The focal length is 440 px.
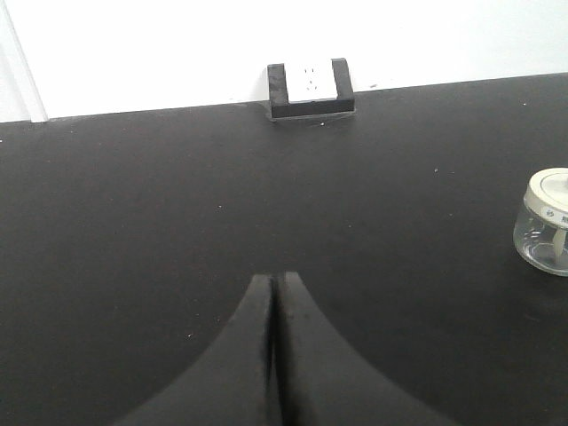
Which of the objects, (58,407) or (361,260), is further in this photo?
(361,260)

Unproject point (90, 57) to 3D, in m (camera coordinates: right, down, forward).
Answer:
(-0.319, -0.238, 0.766)

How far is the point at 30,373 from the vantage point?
1.198ft

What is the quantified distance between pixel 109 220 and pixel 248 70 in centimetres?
40.4

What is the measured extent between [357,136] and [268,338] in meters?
0.627

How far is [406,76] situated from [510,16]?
0.198 meters

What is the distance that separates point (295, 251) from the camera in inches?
18.59

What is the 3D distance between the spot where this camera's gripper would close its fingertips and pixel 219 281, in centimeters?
33.2

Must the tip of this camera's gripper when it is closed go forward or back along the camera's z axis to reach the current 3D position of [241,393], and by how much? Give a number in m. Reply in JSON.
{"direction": "back", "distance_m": 0.056}

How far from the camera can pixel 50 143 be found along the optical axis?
732mm

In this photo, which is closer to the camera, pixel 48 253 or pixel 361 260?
pixel 361 260

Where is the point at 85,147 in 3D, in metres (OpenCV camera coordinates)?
(-0.306, -0.075, 0.713)

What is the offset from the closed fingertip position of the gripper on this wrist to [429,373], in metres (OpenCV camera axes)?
(0.120, 0.110, 0.224)

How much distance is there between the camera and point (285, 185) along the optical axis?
58.4 cm

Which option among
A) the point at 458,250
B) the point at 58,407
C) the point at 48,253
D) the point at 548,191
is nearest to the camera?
the point at 58,407

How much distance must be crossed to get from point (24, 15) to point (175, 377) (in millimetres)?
654

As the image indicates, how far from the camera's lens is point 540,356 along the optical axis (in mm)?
350

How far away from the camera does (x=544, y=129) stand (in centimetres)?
66.3

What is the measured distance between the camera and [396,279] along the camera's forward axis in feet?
1.408

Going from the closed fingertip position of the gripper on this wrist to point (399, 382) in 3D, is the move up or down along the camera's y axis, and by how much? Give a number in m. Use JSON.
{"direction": "down", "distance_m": 0.115}

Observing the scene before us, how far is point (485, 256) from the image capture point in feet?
1.470

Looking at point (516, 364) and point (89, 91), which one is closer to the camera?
point (516, 364)

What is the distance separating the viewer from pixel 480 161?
0.599 m

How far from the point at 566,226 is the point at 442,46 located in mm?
515

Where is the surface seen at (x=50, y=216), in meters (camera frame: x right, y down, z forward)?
(-0.282, 0.028, 0.554)

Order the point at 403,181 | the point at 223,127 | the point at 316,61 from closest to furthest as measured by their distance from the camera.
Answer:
the point at 403,181 < the point at 223,127 < the point at 316,61

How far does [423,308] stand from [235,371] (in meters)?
0.362
